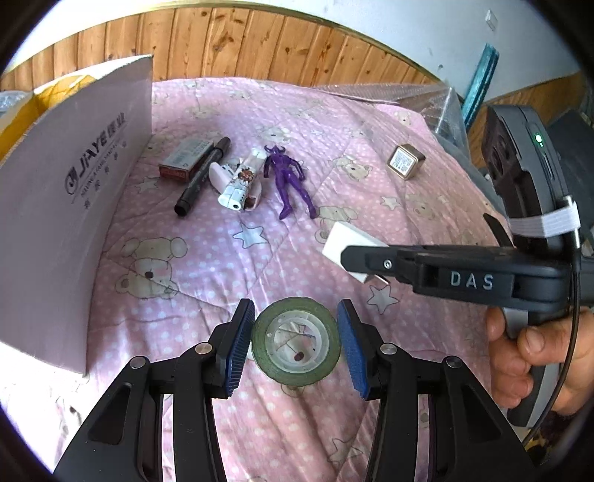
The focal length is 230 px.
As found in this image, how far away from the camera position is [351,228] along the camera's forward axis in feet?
0.532

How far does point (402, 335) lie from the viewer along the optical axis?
168 millimetres

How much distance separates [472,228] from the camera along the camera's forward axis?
32.9cm

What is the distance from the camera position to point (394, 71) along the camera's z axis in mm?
545

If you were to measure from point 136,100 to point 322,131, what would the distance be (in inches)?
11.90

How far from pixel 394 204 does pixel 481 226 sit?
0.895ft

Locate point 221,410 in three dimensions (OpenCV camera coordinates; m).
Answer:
(-0.044, 0.100, 0.108)

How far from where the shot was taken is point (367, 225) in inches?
9.41

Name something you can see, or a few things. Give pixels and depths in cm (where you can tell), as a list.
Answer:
- black marker [202, 176]: 20.8 cm
- cardboard box [62, 208]
- red-edged small box [185, 158]: 21.2 cm
- wood-panelled wall [259, 48]
- green tape roll [296, 347]: 14.7 cm

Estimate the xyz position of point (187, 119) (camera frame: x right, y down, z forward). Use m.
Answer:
(-0.167, -0.200, 0.292)

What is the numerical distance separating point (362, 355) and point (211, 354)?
0.056 metres

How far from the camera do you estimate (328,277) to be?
0.189m

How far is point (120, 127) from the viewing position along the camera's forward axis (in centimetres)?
14.2

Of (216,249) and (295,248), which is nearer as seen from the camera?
(216,249)

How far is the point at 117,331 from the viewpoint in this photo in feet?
0.375

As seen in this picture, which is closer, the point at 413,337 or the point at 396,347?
the point at 396,347

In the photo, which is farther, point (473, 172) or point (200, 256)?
point (473, 172)

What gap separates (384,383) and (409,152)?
0.362 meters
